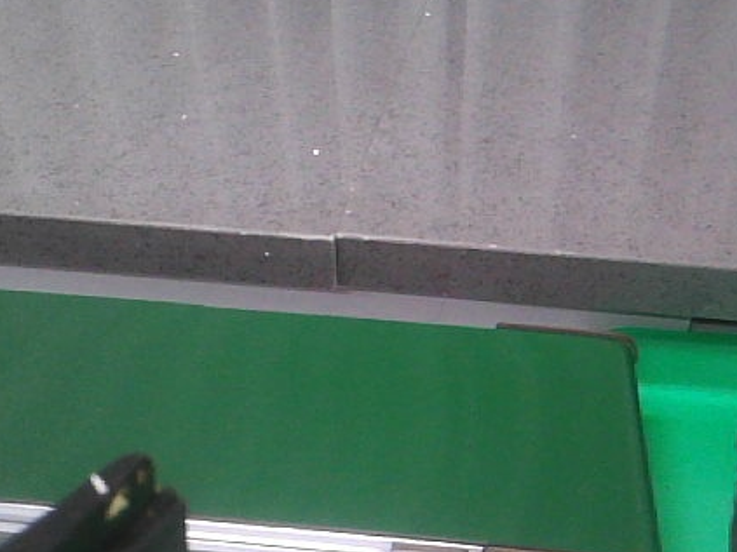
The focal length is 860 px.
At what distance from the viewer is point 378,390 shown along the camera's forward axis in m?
0.449

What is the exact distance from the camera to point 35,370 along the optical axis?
0.468 meters

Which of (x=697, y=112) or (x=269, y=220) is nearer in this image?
(x=269, y=220)

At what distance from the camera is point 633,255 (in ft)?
1.657

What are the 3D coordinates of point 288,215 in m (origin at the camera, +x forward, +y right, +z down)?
(0.550, -0.051, -0.039)

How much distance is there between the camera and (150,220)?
1.792 ft

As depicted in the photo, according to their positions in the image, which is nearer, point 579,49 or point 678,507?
point 678,507

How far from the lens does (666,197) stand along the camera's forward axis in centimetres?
56.3

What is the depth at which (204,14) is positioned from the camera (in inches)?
34.56

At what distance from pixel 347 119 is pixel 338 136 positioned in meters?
0.030

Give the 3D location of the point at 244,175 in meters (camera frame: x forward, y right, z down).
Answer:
(0.594, -0.084, -0.069)

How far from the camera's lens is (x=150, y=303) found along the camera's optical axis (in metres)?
0.510

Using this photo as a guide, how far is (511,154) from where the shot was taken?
0.619 metres

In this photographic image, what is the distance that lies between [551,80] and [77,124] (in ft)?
1.262

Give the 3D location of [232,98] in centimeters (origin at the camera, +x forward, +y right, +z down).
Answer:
(70.6, -10.9, -14.4)

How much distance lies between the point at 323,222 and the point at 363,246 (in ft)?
0.107

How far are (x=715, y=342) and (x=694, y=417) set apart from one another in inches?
1.94

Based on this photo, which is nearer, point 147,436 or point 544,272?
point 147,436

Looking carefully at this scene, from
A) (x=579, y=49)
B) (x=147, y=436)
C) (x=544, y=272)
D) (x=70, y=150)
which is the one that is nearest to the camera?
(x=147, y=436)

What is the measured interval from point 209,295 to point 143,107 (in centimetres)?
20.4

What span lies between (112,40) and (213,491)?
0.547 meters

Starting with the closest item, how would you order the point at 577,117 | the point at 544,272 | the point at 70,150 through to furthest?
the point at 544,272
the point at 70,150
the point at 577,117

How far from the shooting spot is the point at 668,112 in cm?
68.0
